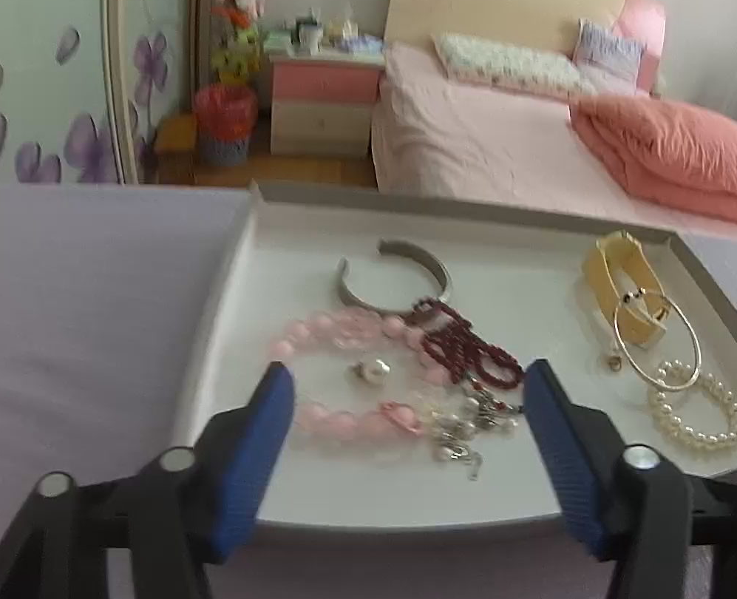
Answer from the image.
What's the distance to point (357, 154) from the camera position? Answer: 189.9 cm
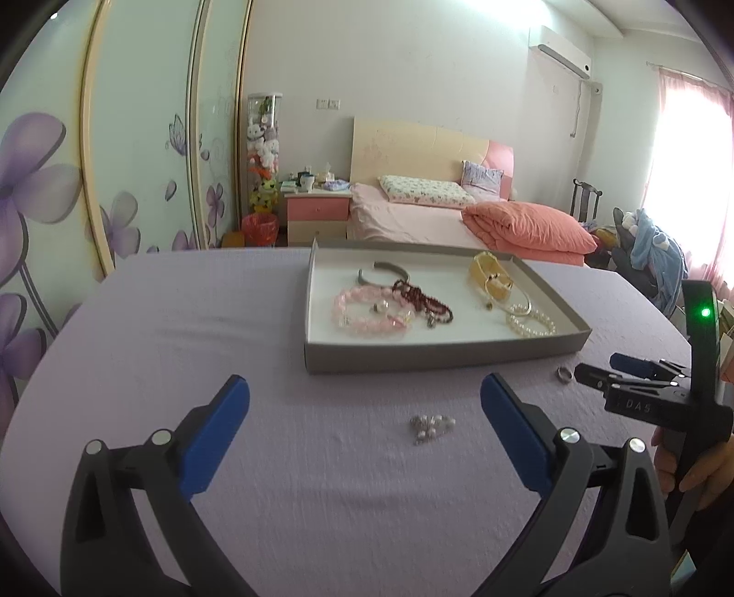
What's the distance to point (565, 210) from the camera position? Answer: 258.9 cm
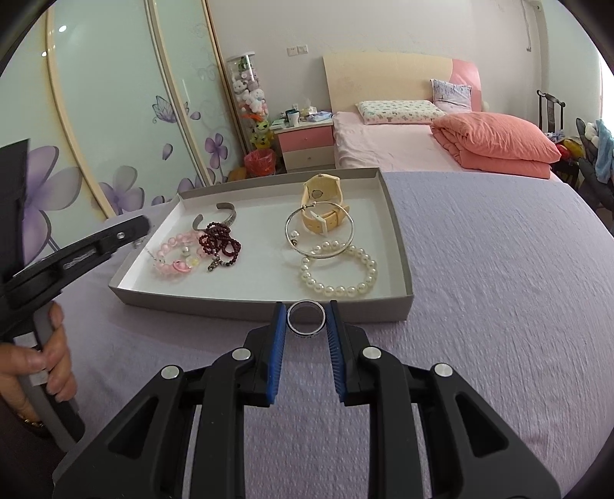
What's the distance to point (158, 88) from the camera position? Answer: 92.0 cm
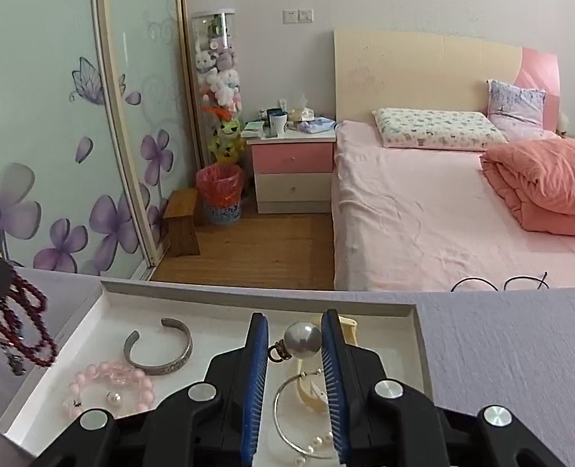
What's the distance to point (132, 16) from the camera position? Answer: 131.3 cm
